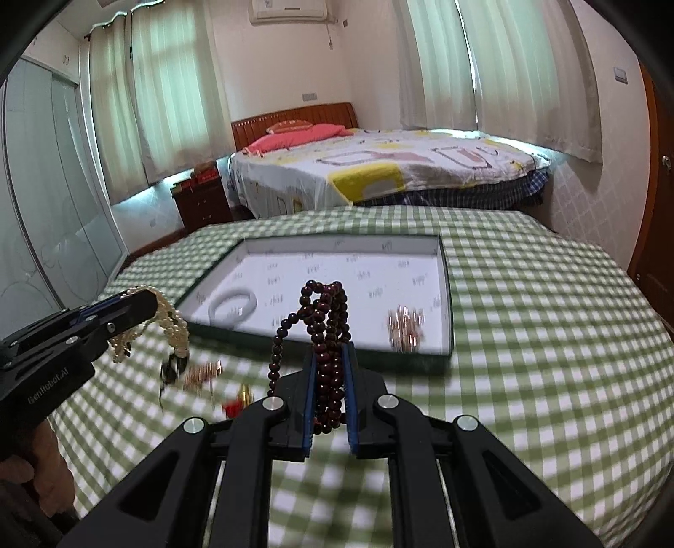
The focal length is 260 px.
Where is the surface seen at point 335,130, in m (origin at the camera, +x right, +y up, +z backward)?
(0.067, 1.444, -2.017)

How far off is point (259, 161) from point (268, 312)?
1317 millimetres

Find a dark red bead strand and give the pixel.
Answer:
[327, 321]

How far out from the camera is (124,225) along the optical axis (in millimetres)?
1952

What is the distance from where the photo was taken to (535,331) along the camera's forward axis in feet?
0.693

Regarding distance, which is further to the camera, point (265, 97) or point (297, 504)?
point (265, 97)

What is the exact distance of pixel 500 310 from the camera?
0.249m

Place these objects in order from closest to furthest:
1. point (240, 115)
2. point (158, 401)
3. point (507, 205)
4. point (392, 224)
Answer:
point (158, 401)
point (392, 224)
point (507, 205)
point (240, 115)

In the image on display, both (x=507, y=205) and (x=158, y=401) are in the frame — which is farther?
(x=507, y=205)

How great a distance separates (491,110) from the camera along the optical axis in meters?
1.104

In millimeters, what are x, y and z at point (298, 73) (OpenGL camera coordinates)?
(-315, 2333, -2040)

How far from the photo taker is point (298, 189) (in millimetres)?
769

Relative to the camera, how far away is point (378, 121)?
222.9 centimetres

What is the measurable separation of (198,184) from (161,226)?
2.331 feet

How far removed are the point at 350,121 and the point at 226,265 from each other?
2.852 m

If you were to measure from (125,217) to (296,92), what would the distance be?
219.8cm

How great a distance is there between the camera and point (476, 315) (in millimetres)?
252

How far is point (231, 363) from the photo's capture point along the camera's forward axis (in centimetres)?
25.6

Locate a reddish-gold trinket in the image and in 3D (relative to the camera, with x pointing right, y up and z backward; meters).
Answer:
(242,398), at (-0.078, -0.099, -0.212)
